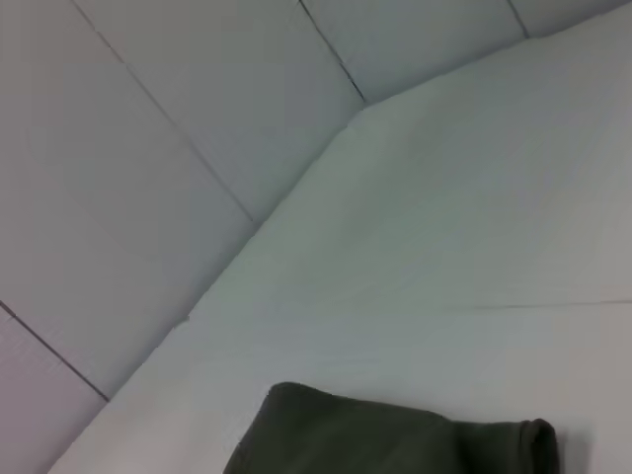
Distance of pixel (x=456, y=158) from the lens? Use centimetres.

76.8 centimetres

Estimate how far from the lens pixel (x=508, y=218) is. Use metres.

0.591 metres

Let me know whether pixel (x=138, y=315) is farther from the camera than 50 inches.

no

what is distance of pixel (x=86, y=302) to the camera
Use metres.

0.890 metres

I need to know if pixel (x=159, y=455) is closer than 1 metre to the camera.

yes

